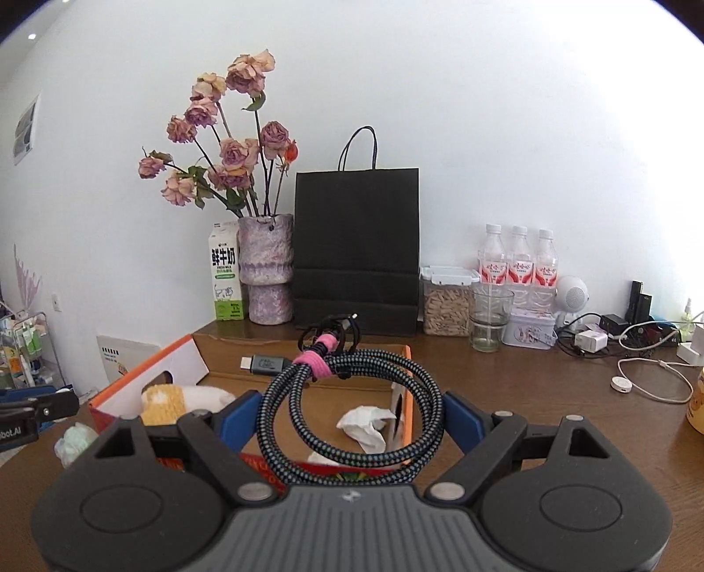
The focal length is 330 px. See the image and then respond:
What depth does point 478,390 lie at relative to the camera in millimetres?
451

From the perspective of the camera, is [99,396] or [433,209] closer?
[99,396]

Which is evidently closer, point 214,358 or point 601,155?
point 214,358

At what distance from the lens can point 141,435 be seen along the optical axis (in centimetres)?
7.1

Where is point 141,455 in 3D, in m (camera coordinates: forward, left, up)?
(0.062, 0.051, -0.033)

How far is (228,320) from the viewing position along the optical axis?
0.773 metres

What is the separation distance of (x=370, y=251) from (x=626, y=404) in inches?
21.53

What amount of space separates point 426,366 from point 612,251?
1.886 ft

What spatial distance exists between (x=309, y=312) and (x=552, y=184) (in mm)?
630

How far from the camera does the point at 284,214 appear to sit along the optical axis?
682mm

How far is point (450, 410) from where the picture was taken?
0.124 meters

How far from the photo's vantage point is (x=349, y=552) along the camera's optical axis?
0.041 m

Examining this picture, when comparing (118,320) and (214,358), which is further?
(118,320)

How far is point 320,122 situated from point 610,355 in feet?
2.725

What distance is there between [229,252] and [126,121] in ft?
2.344

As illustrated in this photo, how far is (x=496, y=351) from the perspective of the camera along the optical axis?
1.912 feet

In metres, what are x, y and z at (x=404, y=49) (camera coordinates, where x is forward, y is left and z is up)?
(0.573, -0.122, 0.635)

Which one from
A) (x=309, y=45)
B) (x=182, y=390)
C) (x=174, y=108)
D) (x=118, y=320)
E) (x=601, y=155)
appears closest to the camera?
(x=182, y=390)

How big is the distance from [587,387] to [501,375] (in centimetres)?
15.6

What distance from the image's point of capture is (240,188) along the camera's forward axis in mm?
599

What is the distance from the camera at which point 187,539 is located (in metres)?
0.039

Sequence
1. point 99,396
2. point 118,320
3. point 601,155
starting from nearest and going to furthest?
1. point 99,396
2. point 601,155
3. point 118,320

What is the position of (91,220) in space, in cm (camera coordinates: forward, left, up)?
(92.3, 100.7, 37.5)
